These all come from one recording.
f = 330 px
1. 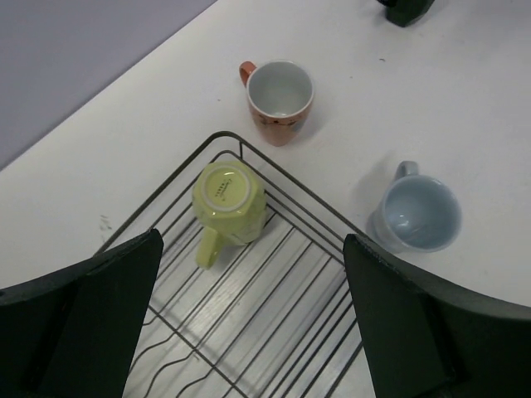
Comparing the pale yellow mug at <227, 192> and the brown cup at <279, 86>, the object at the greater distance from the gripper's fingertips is the brown cup.
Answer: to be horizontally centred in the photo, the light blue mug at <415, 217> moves left.
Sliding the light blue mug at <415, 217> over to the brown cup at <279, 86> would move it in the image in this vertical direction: up.
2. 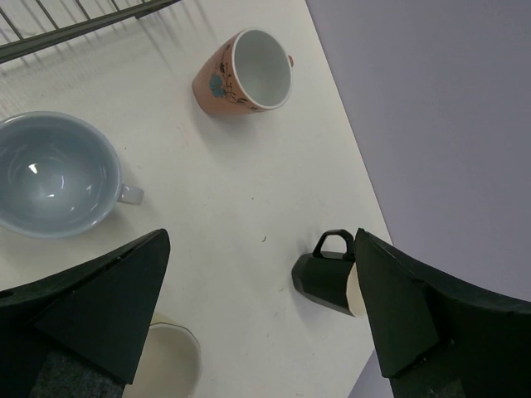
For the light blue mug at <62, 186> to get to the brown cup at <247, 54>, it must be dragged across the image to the right.
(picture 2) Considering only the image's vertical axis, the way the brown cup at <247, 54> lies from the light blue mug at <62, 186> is up.
